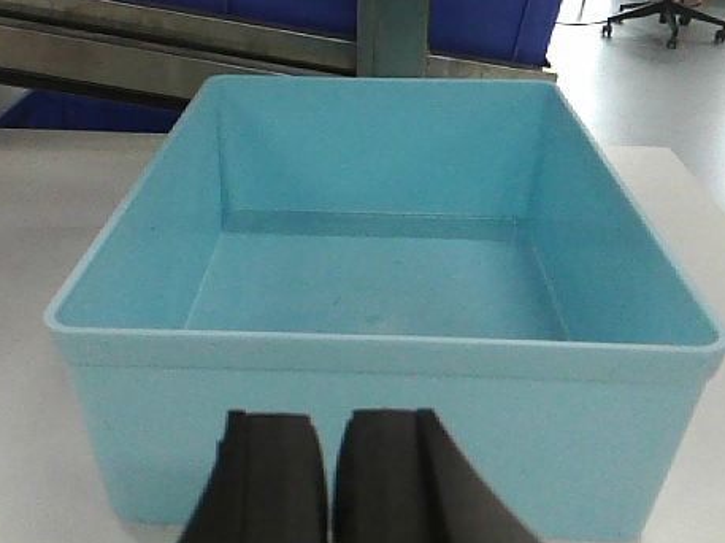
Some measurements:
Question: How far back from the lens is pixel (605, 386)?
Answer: 28.9 cm

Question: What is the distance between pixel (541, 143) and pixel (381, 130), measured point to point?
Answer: 11.1 cm

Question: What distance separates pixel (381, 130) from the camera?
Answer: 55.6 cm

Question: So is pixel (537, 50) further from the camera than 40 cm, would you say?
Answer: yes

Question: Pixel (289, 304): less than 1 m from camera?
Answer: yes

